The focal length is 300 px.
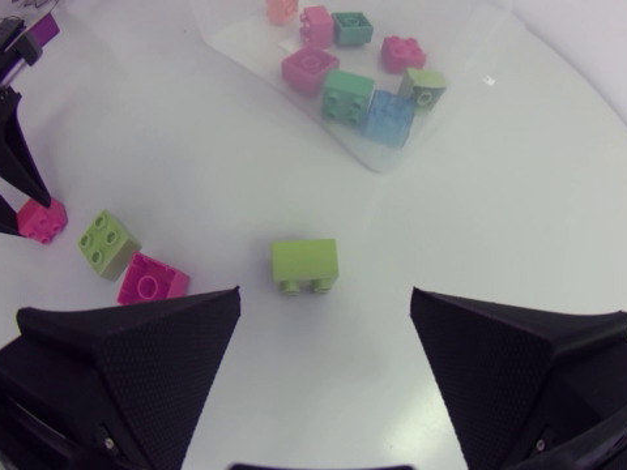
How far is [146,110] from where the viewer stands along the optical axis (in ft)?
0.68

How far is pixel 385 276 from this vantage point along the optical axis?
172 millimetres

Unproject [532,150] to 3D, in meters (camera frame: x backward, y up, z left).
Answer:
(-0.213, 0.076, -0.203)

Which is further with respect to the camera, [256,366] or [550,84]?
[550,84]

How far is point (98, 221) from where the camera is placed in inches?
6.05

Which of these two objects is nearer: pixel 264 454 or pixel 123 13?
pixel 264 454

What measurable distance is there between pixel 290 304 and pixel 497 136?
219 millimetres

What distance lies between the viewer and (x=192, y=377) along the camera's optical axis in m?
0.07

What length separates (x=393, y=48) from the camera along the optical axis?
104mm

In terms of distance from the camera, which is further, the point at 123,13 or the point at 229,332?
the point at 123,13

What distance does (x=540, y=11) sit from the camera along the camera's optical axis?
0.895 ft

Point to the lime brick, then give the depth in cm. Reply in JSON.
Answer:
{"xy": [306, 265], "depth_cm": 14.0}

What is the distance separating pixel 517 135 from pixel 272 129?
0.22 m

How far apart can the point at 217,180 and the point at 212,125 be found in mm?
49

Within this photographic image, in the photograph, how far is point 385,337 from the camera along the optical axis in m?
0.16

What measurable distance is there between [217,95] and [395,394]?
246 mm

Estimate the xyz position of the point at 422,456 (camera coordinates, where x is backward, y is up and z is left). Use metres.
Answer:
(-0.136, -0.137, -0.064)

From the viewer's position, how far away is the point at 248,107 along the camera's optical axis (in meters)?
0.21
